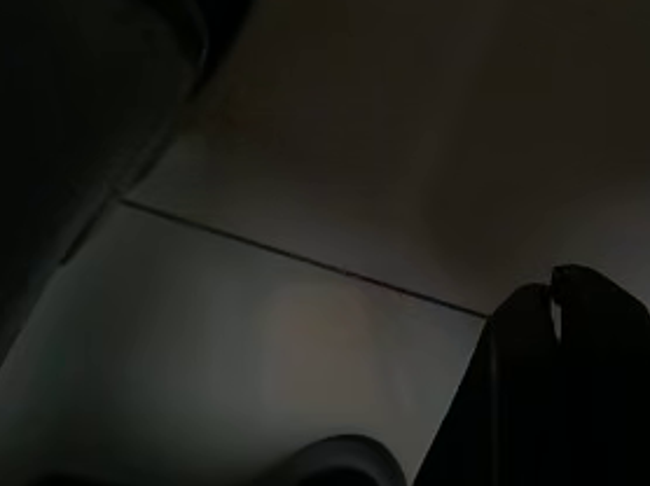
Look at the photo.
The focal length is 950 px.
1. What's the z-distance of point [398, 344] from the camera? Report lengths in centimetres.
65.9
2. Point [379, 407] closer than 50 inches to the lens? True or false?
true
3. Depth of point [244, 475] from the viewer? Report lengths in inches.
26.9
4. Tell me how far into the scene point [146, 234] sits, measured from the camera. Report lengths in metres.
0.630
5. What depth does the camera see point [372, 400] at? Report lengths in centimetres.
67.0
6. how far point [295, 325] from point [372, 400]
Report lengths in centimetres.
7.8
